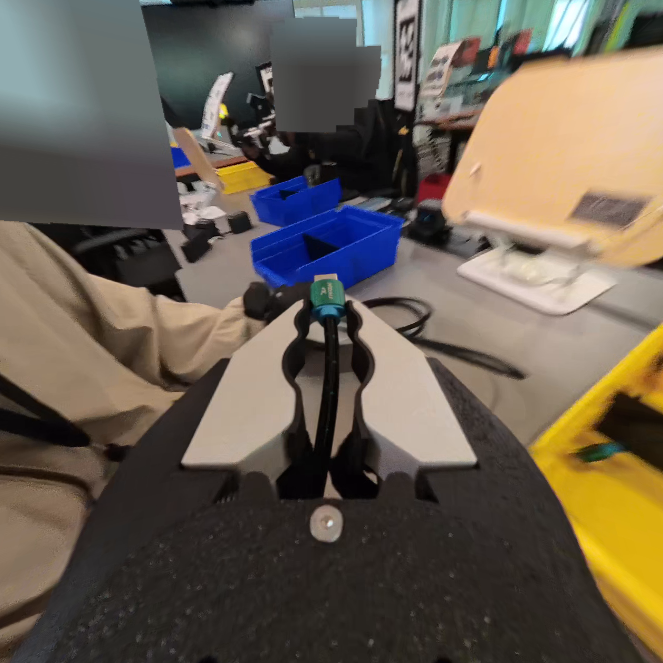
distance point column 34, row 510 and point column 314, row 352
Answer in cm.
about 34.9 cm

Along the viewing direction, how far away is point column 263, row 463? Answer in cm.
about 6.7 cm

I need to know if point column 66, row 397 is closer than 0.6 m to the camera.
yes

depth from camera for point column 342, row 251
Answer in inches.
about 21.4 in

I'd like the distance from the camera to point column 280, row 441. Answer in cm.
about 6.8 cm

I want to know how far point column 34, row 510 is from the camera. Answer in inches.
about 8.7 in

